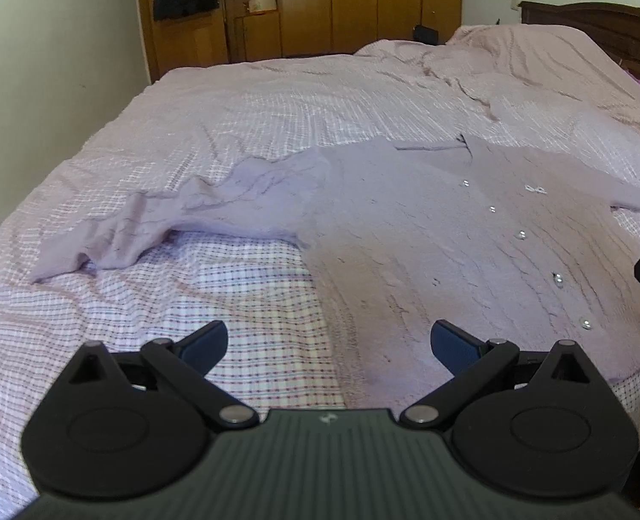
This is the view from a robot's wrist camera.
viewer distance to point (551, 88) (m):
0.870
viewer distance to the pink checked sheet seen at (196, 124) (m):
0.634
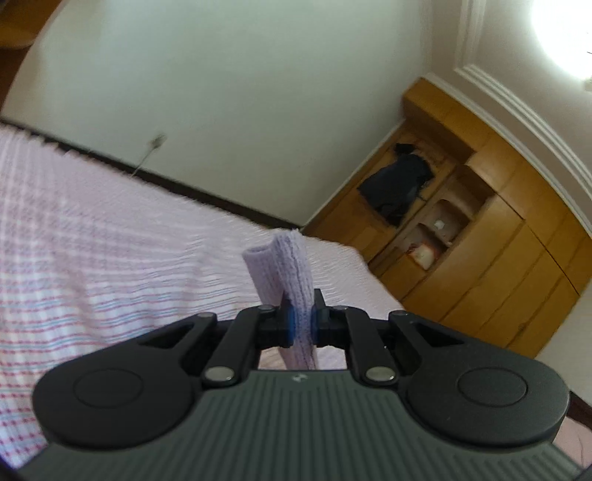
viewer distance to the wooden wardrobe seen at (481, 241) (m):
2.538
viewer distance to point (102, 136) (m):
1.078
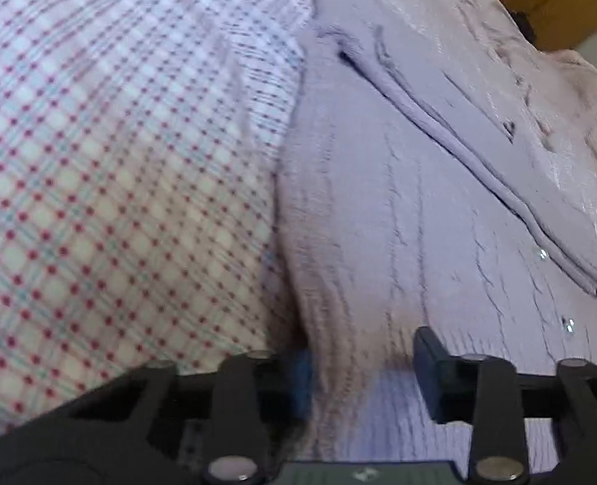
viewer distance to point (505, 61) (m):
1.095
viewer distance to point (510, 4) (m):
2.620
